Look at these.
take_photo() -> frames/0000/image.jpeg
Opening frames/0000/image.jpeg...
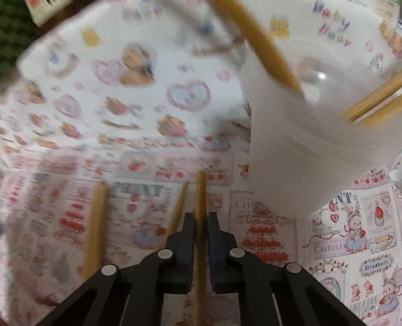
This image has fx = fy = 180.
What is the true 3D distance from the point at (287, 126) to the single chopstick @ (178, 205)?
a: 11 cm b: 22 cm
a
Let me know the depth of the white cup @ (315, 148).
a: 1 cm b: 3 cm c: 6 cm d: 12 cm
c
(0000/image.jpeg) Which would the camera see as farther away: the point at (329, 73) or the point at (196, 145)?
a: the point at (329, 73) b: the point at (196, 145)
b
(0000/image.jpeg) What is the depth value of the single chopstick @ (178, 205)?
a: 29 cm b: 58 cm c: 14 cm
c
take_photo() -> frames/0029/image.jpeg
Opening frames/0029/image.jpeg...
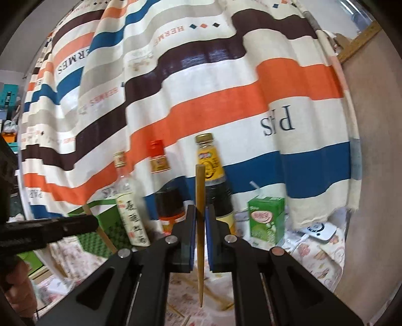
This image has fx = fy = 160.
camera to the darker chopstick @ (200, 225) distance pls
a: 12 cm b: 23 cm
a
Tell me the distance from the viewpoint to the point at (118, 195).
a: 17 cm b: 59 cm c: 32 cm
c
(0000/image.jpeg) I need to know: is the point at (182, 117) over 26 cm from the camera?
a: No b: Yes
a
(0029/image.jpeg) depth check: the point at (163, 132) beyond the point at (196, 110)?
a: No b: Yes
b
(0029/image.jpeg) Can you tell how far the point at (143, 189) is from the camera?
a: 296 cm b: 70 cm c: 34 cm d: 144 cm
c
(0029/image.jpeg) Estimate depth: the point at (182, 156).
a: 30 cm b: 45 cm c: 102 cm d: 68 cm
a
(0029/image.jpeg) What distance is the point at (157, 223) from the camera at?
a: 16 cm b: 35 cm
b
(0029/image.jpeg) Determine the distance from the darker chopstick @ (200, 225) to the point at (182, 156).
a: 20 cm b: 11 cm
a
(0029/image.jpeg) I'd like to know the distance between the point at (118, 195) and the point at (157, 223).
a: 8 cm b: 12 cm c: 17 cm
b
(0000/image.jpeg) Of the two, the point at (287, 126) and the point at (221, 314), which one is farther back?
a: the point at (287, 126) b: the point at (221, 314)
b
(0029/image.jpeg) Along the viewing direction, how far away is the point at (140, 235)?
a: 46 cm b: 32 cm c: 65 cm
b
